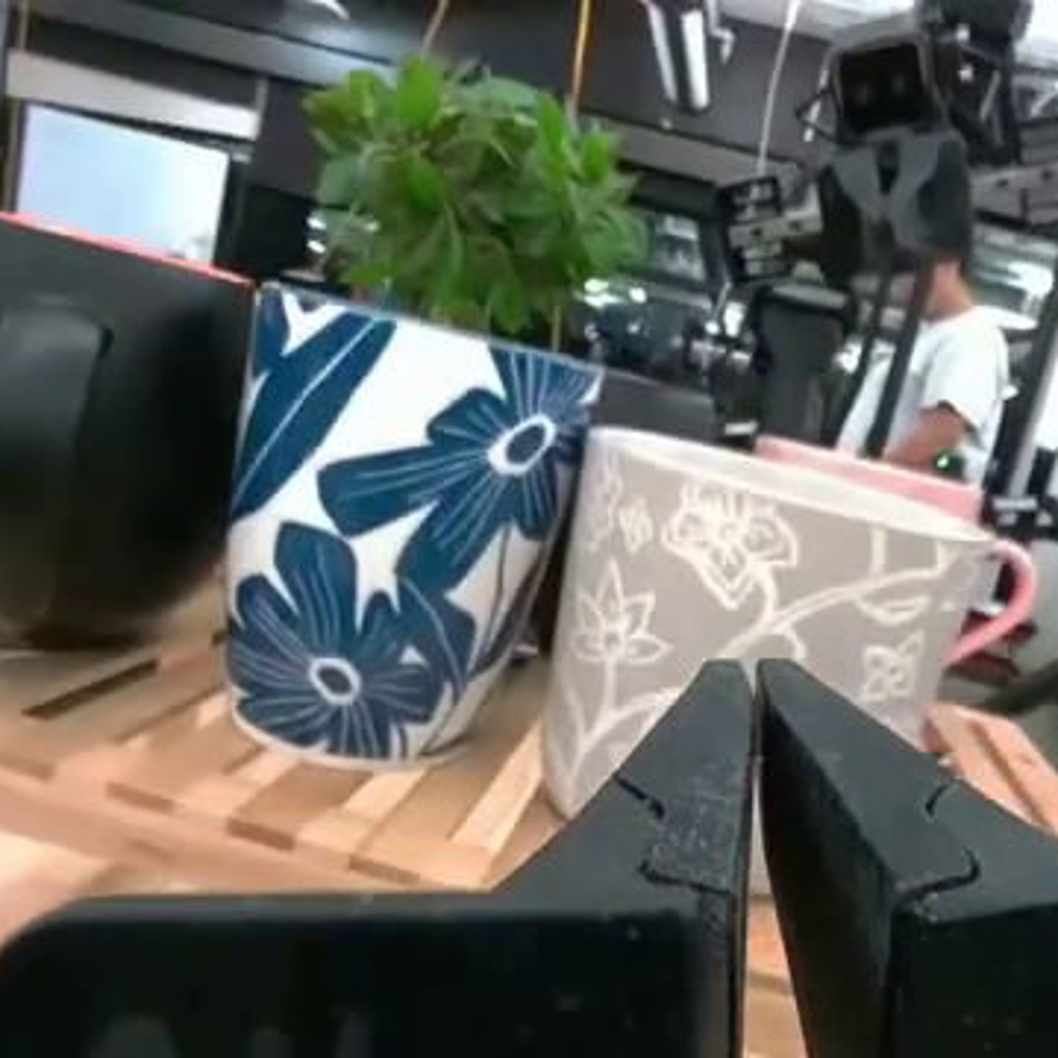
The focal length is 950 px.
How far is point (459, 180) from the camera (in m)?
0.614
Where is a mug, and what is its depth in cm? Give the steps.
Location: (409, 439)
Endpoints: (234, 505), (535, 584)
Size in pixels = √((535 - 234)² + (584 - 505)²) = 311 px
Real size ≈ 7.5 cm
Distance = focal length · real size / size in pixels = 950 · 7.5 / 311 = 22.9 cm
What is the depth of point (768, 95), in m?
5.225
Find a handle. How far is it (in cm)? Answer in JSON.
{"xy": [51, 339], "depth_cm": 20.8}
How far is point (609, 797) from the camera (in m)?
0.071
